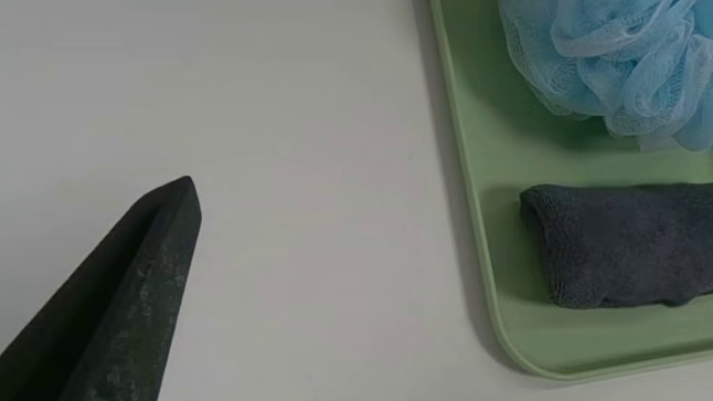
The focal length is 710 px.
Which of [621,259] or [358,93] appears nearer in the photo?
[621,259]

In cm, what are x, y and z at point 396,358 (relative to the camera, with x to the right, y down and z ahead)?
(1.9, 7.1, 31.8)

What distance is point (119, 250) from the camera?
10.3cm

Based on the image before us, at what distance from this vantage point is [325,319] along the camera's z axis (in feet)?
1.04

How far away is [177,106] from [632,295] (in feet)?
0.73

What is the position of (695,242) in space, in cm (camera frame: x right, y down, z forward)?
(15.2, 1.9, 30.7)

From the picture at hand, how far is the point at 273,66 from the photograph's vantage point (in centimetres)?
35.1

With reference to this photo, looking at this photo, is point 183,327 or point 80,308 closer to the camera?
point 80,308

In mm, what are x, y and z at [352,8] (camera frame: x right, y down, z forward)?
(-1, -99, 371)

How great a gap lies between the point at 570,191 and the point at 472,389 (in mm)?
100

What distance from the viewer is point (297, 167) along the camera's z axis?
33.7 cm

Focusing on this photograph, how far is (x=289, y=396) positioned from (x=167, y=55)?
0.17 m

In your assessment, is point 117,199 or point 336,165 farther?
point 336,165

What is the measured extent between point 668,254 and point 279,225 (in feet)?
0.57

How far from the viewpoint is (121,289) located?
0.314 feet

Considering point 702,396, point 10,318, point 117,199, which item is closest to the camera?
point 10,318

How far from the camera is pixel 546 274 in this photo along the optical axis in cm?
31.0

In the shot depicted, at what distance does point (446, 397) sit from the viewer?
31.6 centimetres

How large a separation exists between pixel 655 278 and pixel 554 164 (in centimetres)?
8.5

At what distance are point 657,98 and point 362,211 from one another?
140mm

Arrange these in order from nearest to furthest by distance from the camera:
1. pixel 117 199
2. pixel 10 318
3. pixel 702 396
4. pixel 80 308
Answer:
pixel 80 308, pixel 10 318, pixel 117 199, pixel 702 396

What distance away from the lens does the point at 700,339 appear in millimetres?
348

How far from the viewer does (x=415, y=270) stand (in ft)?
1.09
